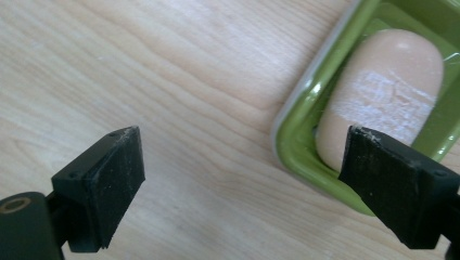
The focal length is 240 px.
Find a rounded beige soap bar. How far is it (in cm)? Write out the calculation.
Position in the image: (382, 100)
Opposite edges: (337, 82), (422, 125)
Span in the image = sqrt((422 - 337)^2 + (125 - 82)^2) = 95 px
Real span ≈ 5.8 cm
Distance = focal length * real span / span in the image = 240 * 5.8 / 95 = 14.7 cm
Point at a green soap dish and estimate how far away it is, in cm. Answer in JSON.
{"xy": [442, 131], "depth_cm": 14.6}
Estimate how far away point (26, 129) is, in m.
0.173
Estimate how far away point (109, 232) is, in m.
0.067
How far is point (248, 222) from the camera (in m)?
0.183
